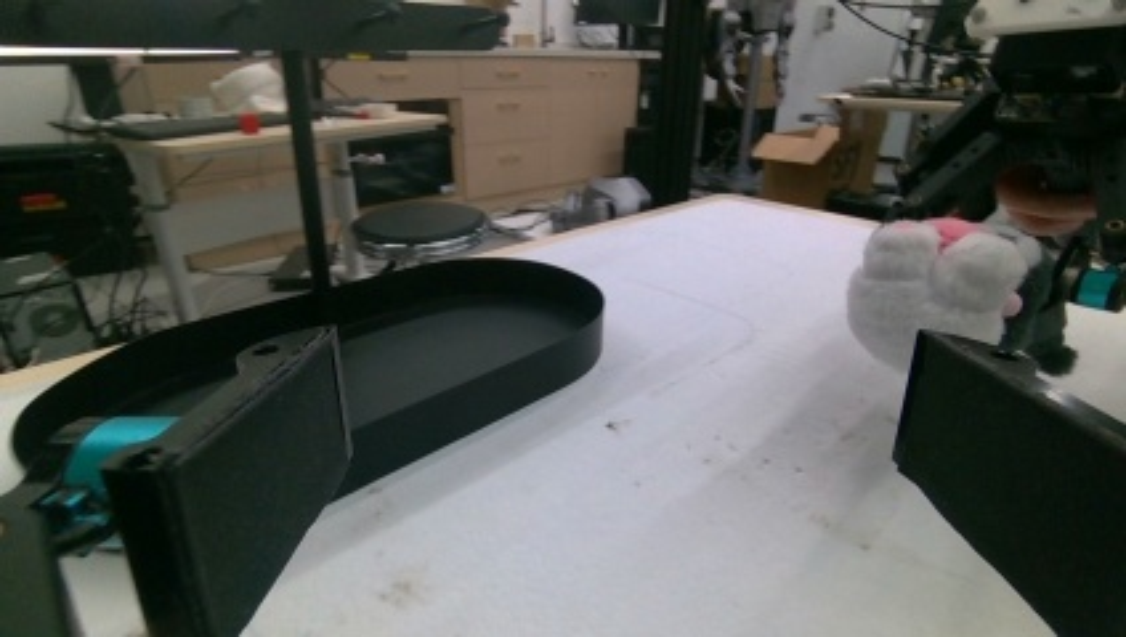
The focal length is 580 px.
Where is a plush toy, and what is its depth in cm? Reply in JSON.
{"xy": [952, 277], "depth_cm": 18.9}
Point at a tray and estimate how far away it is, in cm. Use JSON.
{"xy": [471, 335], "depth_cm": 37.3}
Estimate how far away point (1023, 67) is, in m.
0.261
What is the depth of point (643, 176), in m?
3.436
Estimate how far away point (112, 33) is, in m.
0.235
